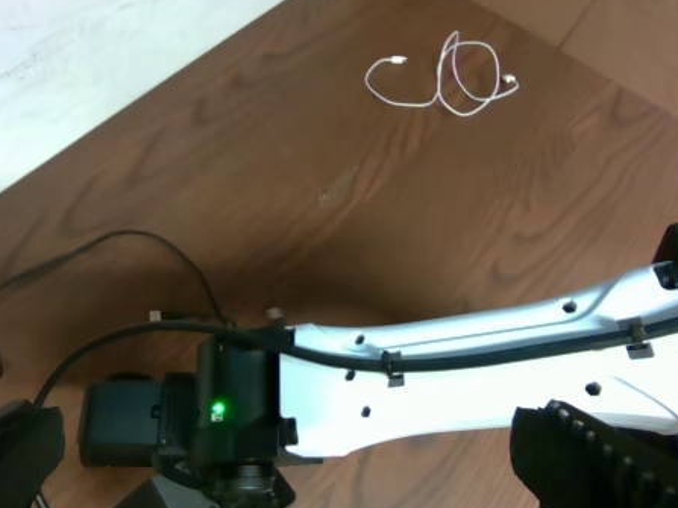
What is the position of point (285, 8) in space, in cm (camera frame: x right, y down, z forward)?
(-9.2, -42.0, 83.5)

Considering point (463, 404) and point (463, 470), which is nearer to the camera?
point (463, 404)

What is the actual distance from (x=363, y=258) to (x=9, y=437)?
568 millimetres

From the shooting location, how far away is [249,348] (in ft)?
0.867

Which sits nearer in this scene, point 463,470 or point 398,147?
point 463,470

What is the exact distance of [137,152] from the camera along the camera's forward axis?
649 millimetres

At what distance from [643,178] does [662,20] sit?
0.779ft

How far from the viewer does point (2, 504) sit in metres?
0.075

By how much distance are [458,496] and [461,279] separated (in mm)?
254

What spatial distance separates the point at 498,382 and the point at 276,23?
757mm

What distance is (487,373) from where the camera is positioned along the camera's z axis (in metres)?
0.225

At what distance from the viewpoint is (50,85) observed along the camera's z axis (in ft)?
1.814

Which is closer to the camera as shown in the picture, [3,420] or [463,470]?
[3,420]

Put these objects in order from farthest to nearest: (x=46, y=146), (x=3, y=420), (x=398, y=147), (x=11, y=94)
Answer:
(x=398, y=147)
(x=46, y=146)
(x=11, y=94)
(x=3, y=420)

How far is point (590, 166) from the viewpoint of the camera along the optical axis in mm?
781

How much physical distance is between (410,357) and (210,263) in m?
0.407

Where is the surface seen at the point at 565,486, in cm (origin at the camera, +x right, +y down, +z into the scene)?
(3.8, 3.9, 8.6)

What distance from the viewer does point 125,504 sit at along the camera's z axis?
0.359 meters

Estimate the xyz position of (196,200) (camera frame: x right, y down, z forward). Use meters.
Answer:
(-0.187, -0.070, 0.630)

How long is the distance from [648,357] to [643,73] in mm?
812

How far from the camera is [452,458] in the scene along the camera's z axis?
21.34 inches

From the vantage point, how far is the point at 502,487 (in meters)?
0.538

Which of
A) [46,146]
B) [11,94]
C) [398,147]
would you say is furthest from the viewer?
[398,147]
